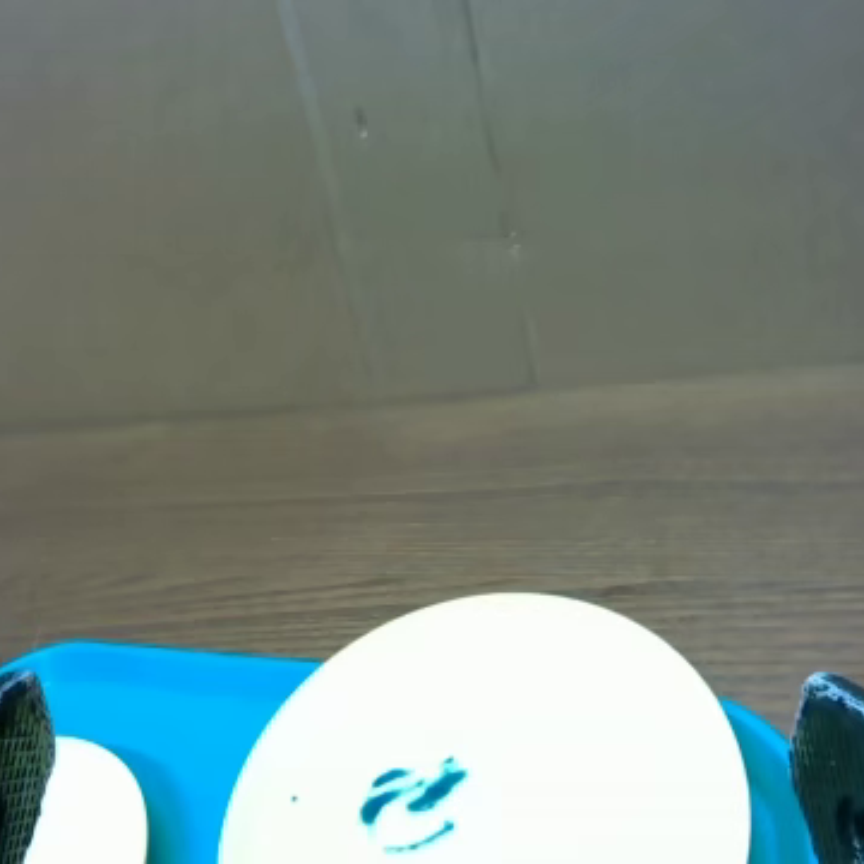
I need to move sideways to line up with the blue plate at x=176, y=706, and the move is 4.9 in to the left.
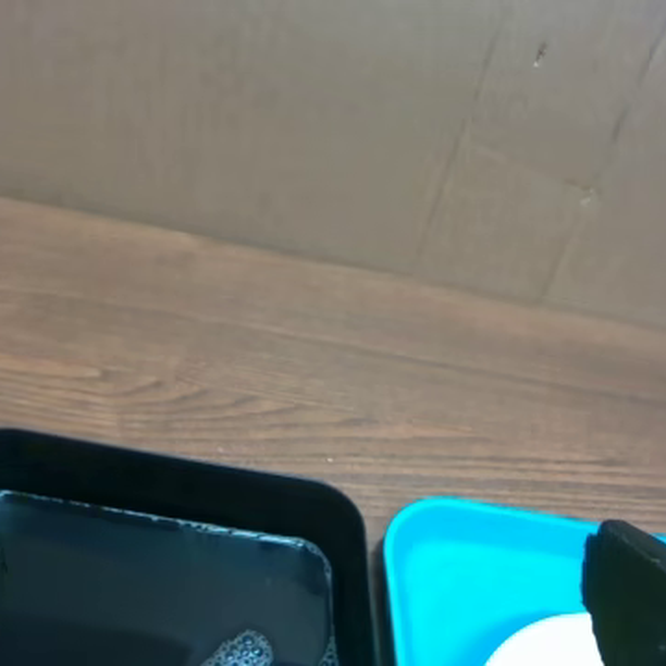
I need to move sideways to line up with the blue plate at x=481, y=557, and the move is 3.9 in to the right.
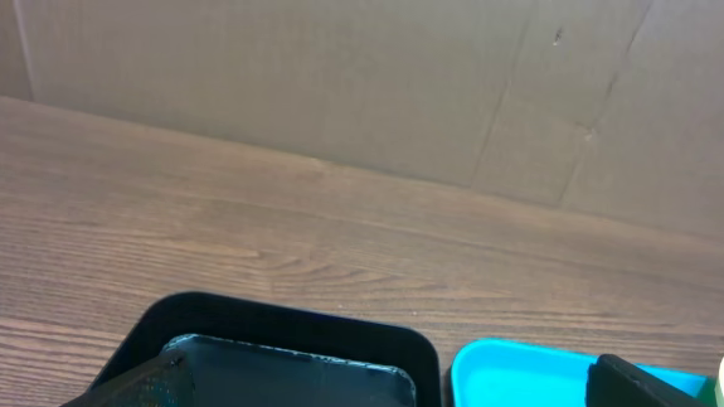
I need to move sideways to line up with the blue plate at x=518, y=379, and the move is 3.9 in to the right.
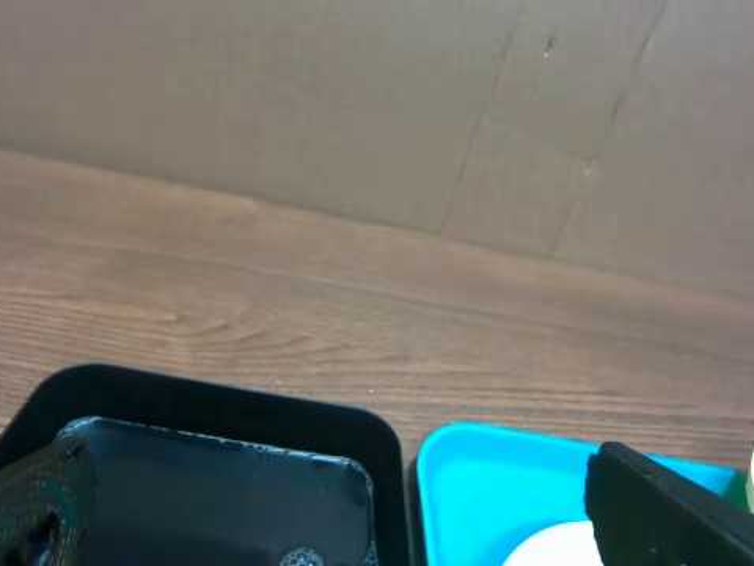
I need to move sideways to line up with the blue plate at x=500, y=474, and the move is 3.9 in to the right.
